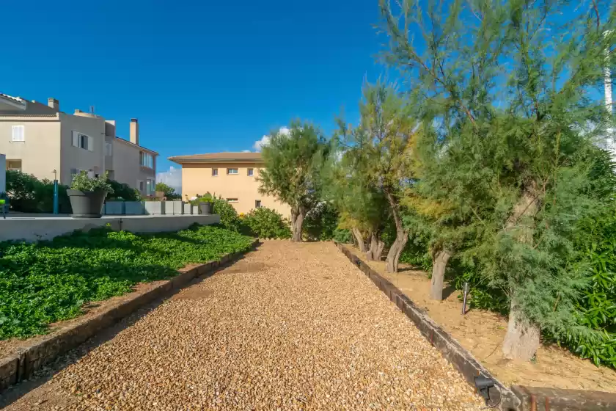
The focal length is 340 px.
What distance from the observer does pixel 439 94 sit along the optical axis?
12.5ft

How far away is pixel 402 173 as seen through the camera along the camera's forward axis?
24.9 feet

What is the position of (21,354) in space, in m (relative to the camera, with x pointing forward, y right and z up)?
(2.83, -2.40, -1.24)

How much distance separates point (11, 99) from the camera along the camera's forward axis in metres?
12.9

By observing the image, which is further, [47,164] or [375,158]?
[47,164]

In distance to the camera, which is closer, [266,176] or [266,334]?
[266,334]

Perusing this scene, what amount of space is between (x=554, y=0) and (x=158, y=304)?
6.12 meters

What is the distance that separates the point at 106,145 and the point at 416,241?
27942 millimetres

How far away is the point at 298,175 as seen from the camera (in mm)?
17484

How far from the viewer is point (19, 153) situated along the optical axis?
21.6 meters

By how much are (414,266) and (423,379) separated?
6798 millimetres

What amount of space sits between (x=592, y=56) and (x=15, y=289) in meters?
6.62

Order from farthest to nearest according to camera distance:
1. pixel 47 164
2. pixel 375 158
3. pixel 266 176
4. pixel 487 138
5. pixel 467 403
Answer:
pixel 47 164 > pixel 266 176 > pixel 375 158 > pixel 487 138 > pixel 467 403

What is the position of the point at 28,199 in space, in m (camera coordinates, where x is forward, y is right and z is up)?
(14.90, -12.29, 0.24)

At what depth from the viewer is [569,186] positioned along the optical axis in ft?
9.29

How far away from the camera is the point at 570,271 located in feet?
10.3

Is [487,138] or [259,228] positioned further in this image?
[259,228]

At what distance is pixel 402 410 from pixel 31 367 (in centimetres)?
314

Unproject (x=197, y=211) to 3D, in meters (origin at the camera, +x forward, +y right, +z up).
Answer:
(18.44, -6.01, -0.34)

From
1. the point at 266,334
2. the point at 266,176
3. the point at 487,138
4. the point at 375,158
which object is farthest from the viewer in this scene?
the point at 266,176

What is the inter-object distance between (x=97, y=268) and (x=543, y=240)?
643 centimetres

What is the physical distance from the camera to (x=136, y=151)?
32125 mm

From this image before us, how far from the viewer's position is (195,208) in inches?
723
